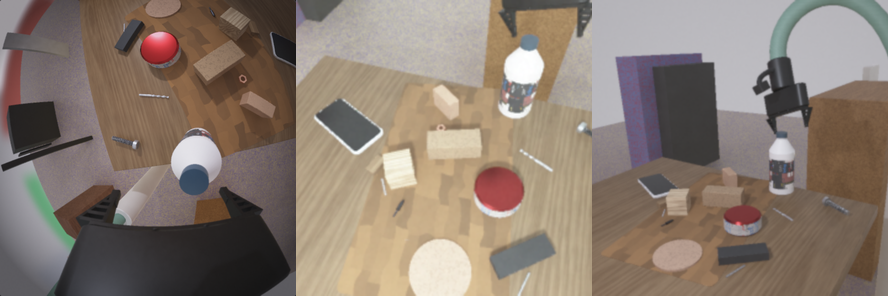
**Question:** Which is farther out, the bottle near column 196, row 154 or the nut near column 243, row 77?
**Answer:** The nut

**Question:** Check which of the spot at pixel column 138, row 173 and the cube near column 230, row 29 is farther from the camera.
**Answer:** The spot at pixel column 138, row 173

**Question:** Say which is nearer to the lens: the bolt near column 134, row 144 or the box near column 257, row 105.
**Answer:** The box

